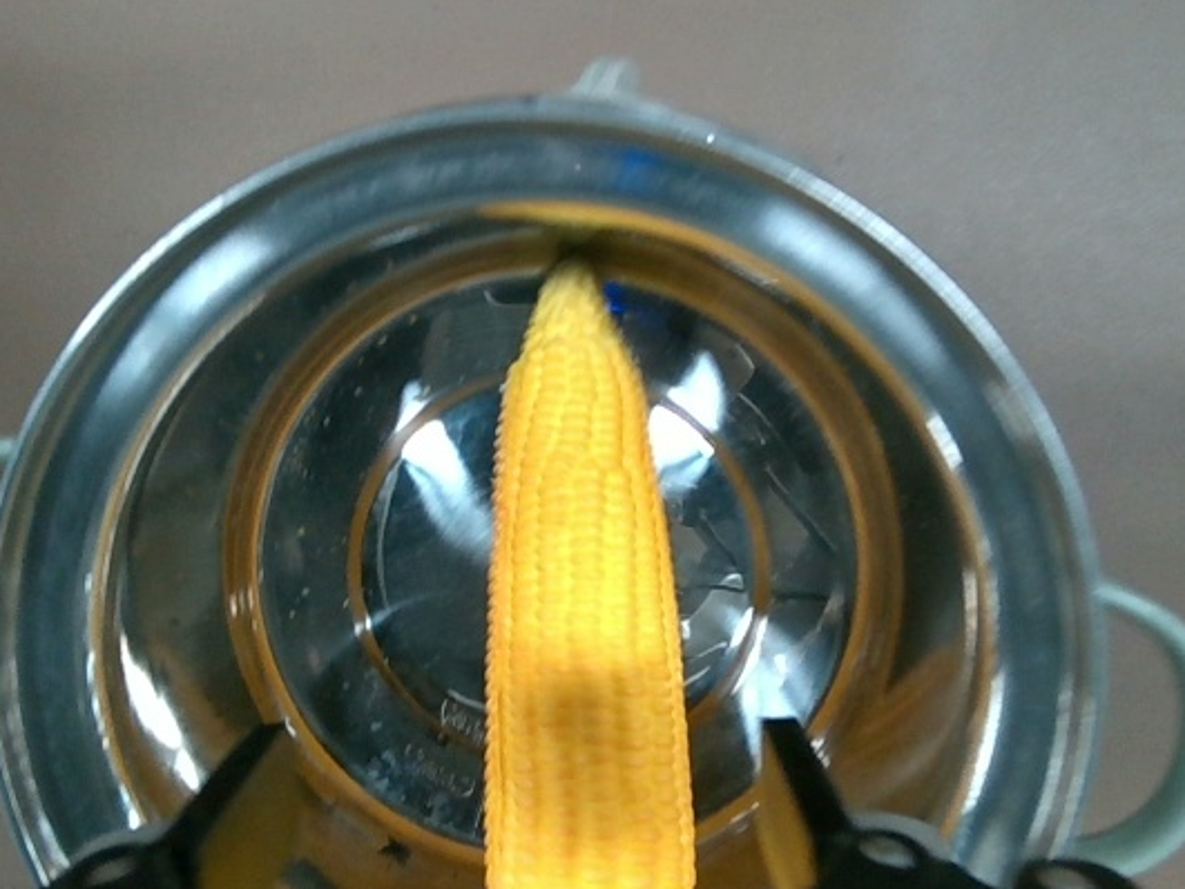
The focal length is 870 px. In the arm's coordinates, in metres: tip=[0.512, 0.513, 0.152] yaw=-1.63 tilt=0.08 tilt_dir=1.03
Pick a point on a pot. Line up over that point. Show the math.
Pot: pixel (242, 532)
Spot straight below the gripper: (534, 728)
Offset right in the picture ≈ -0.089 m
Offset up in the picture ≈ 0.025 m
Picture right, in the arm's axes = (cos(yaw), sin(yaw)) = (cos(-1.63), sin(-1.63)) = (-0.059, -0.998)
Picture up, in the arm's axes = (-sin(yaw), cos(yaw)) = (0.998, -0.059)
Move = offset right × picture right + offset up × picture up = -0.089 × (-0.059, -0.998) + 0.025 × (0.998, -0.059) = (0.030, 0.087) m
Target = tip + move = (0.512, 0.513) + (0.030, 0.087) = (0.542, 0.600) m
Length of the move = √(0.030² + 0.087²) = 0.092 m
Lined up before the move (within 0.02 m)? 0.092 ≥ 0.02, so no
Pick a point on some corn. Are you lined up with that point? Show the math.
Corn: pixel (590, 840)
Spot straight below the gripper: (534, 728)
Offset right in the picture ≈ 0.011 m
Offset up in the picture ≈ -0.020 m
Picture right, in the arm's axes = (cos(yaw), sin(yaw)) = (cos(-1.63), sin(-1.63)) = (-0.059, -0.998)
Picture up, in the arm's axes = (-sin(yaw), cos(yaw)) = (0.998, -0.059)
Move = offset right × picture right + offset up × picture up = 0.011 × (-0.059, -0.998) + (-0.020) × (0.998, -0.059) = (-0.021, -0.010) m
Target = tip + move = (0.512, 0.513) + (-0.021, -0.010) = (0.491, 0.503) m
Length of the move = √((-0.021)² + (-0.010)²) = 0.023 m
Lined up (within 0.02 m)? 0.023 ≥ 0.02, so no
